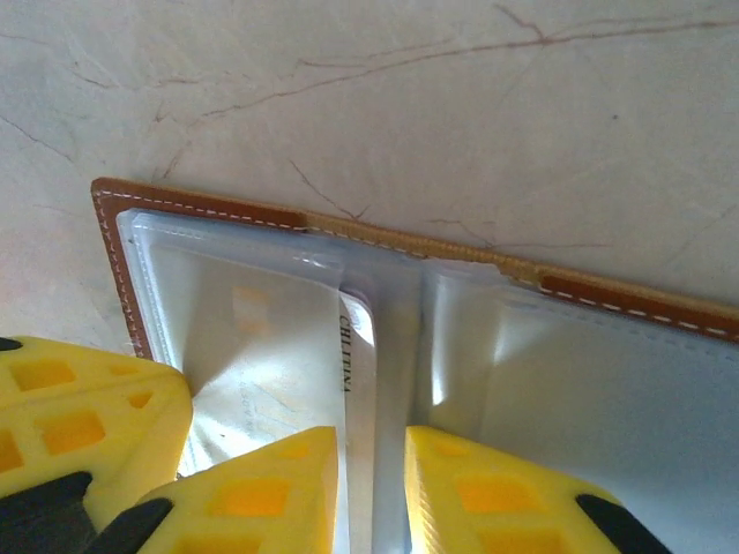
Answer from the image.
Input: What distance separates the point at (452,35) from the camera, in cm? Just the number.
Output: 6.2
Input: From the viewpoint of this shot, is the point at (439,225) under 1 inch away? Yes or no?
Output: no
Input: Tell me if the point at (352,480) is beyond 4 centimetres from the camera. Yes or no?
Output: yes
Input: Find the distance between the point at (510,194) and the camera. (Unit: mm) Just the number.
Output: 67
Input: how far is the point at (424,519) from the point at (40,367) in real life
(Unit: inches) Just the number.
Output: 3.4
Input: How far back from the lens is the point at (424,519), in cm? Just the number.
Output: 6.9
